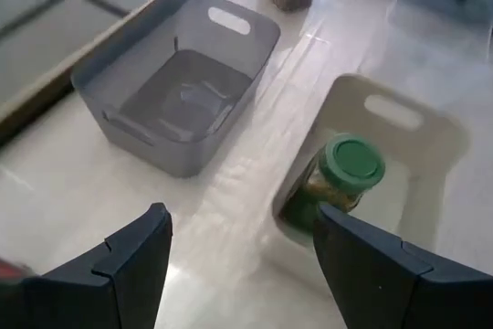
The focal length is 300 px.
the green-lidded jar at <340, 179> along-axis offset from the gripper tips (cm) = 9.1
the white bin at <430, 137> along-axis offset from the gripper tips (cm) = 19.2
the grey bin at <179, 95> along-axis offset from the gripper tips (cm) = 28.0
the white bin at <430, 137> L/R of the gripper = right
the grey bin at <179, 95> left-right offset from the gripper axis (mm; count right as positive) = -54
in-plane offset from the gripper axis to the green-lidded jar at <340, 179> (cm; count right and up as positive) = (7.7, -2.1)
